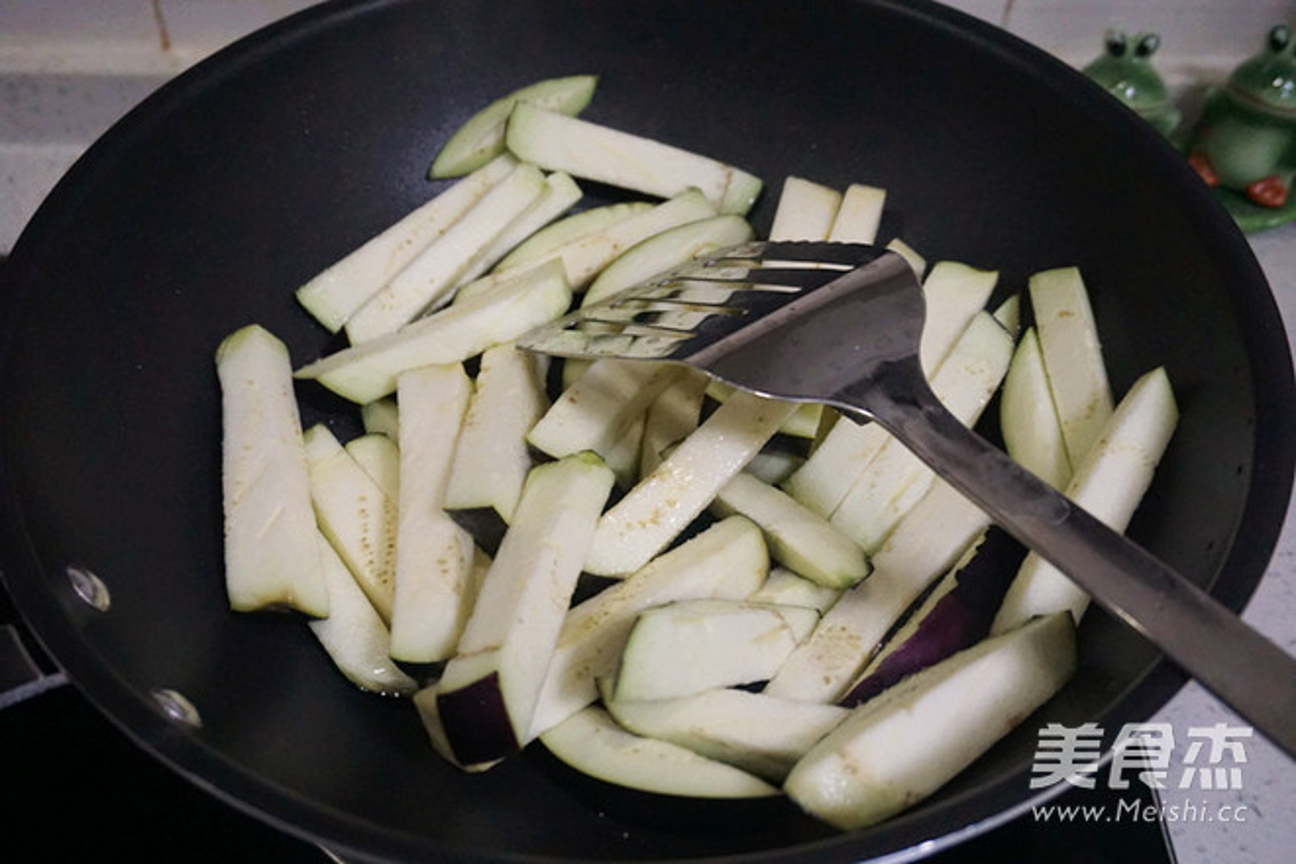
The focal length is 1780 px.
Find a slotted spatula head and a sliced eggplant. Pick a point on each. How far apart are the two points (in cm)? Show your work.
Slotted spatula head: pixel (758, 317), depth ≈ 43.8 cm
Sliced eggplant: pixel (523, 611), depth ≈ 40.6 cm
Difference in the image plane ≈ 8.9 cm
Depth difference = 43.8 - 40.6 = 3.2 cm
Distance = √(difference in the image plane² + depth difference²) = √(8.9² + 3.2²) = 9.5 cm
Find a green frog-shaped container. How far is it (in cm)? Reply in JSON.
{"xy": [1135, 77], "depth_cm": 56.7}
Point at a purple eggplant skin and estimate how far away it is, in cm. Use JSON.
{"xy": [951, 617], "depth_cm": 42.3}
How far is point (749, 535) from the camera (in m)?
0.438
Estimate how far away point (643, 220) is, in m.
0.524
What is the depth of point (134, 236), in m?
0.468
